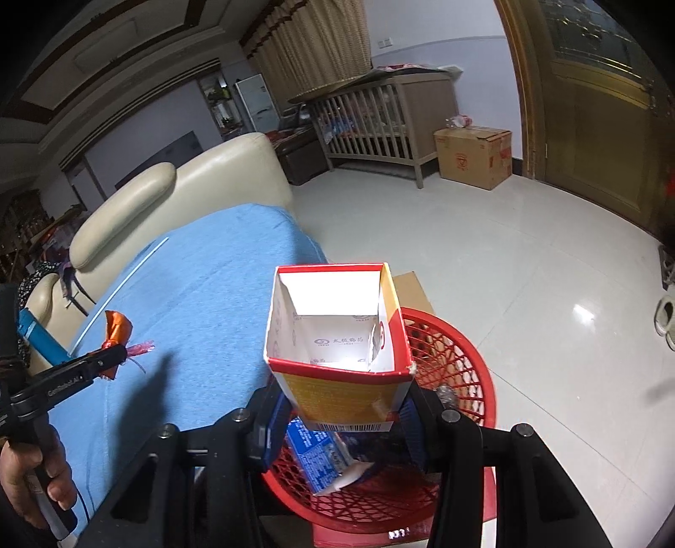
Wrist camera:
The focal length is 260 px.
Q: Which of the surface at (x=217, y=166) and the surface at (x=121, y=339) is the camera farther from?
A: The surface at (x=217, y=166).
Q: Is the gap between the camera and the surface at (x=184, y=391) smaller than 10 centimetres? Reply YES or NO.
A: NO.
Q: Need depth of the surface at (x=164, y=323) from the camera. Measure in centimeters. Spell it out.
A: Thirty-three centimetres.
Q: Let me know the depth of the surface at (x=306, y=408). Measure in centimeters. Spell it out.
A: Ten centimetres.
